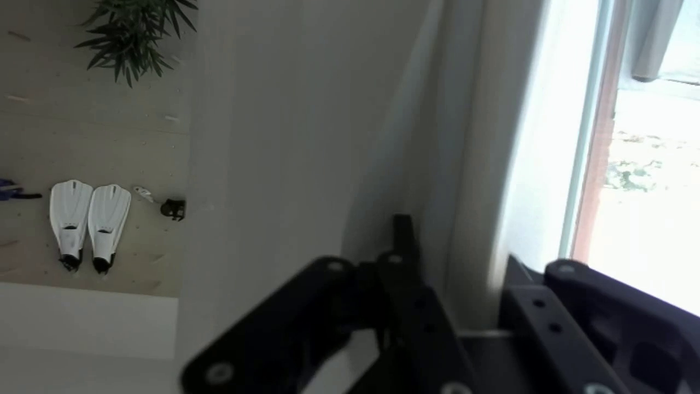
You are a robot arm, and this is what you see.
[request] How much distance separates the camera from the blinds at <328, 148>?
A) 11.3 cm
B) 16.3 cm
C) 7.8 cm
D) 23.6 cm
[reply] B
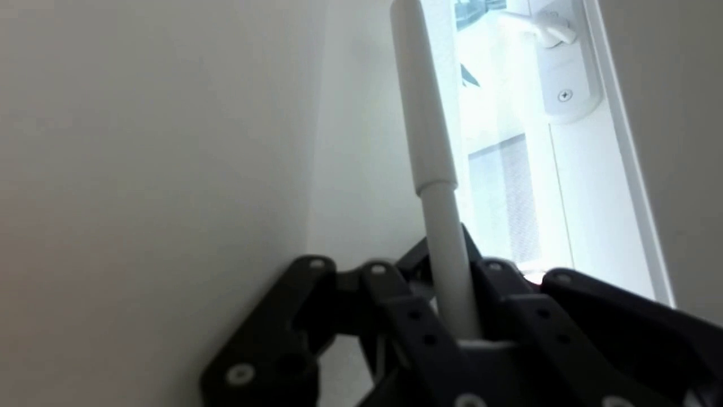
[request] How much distance separates the camera from the spot at <512, 308>?
A) 10.0 cm
B) 6.6 cm
[reply] A
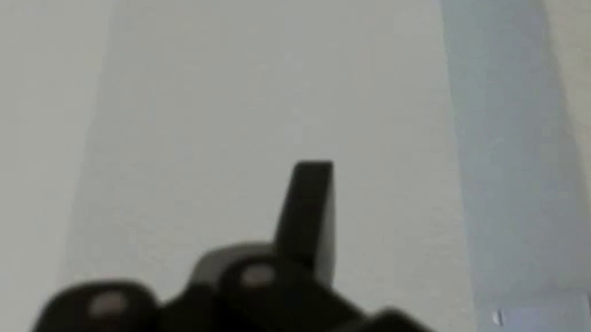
[request] How much distance separates the camera from the spot at <434, 153>?
A) 22.3 cm
B) 107.7 cm
C) 37.7 cm
D) 63.7 cm
[reply] C
